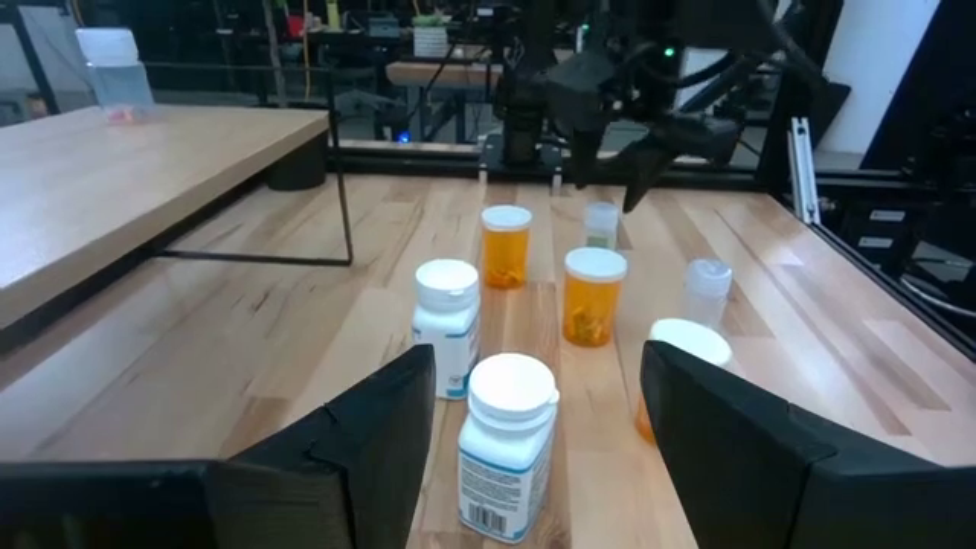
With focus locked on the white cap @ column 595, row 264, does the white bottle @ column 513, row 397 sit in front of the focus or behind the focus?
In front of the focus.
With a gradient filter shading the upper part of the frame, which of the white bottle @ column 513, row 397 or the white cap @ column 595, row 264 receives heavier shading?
The white cap.
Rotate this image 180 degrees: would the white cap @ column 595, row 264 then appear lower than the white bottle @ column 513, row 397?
Yes.
